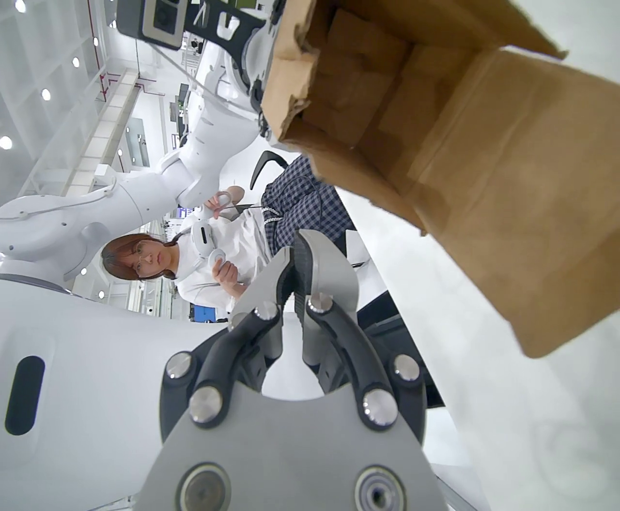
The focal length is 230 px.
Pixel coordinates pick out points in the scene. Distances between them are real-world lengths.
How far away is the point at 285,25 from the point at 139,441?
0.38m

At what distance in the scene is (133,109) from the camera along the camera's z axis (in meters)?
4.85

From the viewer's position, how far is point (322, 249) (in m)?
0.10

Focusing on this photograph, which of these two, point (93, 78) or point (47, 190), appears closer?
point (47, 190)

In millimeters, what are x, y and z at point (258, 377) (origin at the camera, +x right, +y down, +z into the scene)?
(-15, 46, 78)

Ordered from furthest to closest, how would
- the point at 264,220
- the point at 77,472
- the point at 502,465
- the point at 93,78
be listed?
the point at 93,78 → the point at 264,220 → the point at 502,465 → the point at 77,472

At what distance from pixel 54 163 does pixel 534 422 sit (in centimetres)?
599.2

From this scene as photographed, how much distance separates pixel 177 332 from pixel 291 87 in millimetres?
361

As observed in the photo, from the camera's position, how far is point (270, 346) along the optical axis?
0.08m

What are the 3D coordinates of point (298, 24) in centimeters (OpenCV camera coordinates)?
(-0.1, -7.8, 7.8)

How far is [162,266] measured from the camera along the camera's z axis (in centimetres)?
85.1

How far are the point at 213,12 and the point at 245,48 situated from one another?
0.04 m

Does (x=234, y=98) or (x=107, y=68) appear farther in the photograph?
(x=107, y=68)

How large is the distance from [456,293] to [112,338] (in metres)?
0.42

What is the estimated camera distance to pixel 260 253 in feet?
2.79

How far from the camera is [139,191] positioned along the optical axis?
0.40 m

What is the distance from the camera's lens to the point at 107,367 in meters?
0.25

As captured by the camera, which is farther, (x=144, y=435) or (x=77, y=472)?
(x=144, y=435)

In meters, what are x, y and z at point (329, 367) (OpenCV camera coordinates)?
(0.010, 0.044, 0.080)

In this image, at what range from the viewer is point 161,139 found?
16.726ft

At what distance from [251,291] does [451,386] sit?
1.045 ft

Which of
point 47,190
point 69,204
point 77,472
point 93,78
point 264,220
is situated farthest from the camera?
point 93,78

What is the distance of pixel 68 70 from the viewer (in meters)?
3.92
